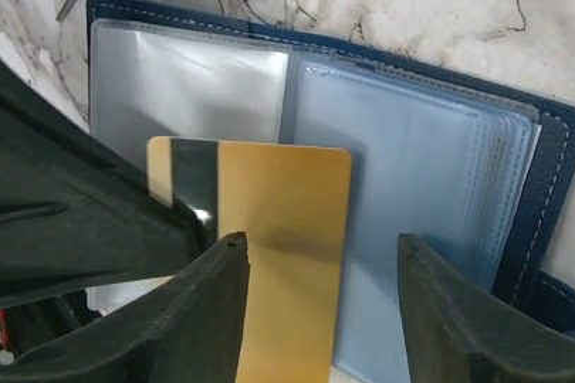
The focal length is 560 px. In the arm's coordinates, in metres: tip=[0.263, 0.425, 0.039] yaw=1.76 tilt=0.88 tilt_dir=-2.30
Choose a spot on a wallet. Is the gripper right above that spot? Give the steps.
Wallet: at (560, 156)
Going straight down, the gripper lands at: (337, 240)
Gap right in the picture: about 0.055 m
Gap up in the picture: about 0.026 m
Picture right, in the arm's axes = (cos(yaw), sin(yaw)) = (cos(1.76), sin(1.76)) = (-0.188, 0.982)
Picture up, in the arm's axes = (-sin(yaw), cos(yaw)) = (-0.982, -0.188)
Move = gap right * picture right + gap up * picture up = 0.055 * (-0.188, 0.982) + 0.026 * (-0.982, -0.188) = (-0.036, 0.049) m
Target = tip + move = (0.263, 0.425) + (-0.036, 0.049) = (0.227, 0.474) m
Distance to move = sqrt((-0.036)^2 + 0.049^2) = 0.061 m
Lined up (within 0.02 m)? 0.061 >= 0.02, so no
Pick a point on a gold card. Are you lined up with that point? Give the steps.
Gold card: at (290, 270)
Going straight down, the gripper lands at: (337, 240)
Gap right in the picture: about -0.012 m
Gap up in the picture: about -0.010 m
Picture right, in the arm's axes = (cos(yaw), sin(yaw)) = (cos(1.76), sin(1.76)) = (-0.188, 0.982)
Picture up, in the arm's axes = (-sin(yaw), cos(yaw)) = (-0.982, -0.188)
Move = gap right * picture right + gap up * picture up = -0.012 * (-0.188, 0.982) + (-0.010) * (-0.982, -0.188) = (0.012, -0.010) m
Target = tip + move = (0.263, 0.425) + (0.012, -0.010) = (0.275, 0.415) m
Distance to move = sqrt(0.012^2 + (-0.010)^2) = 0.016 m
Lined up (within 0.02 m)? 0.016 < 0.02, so yes
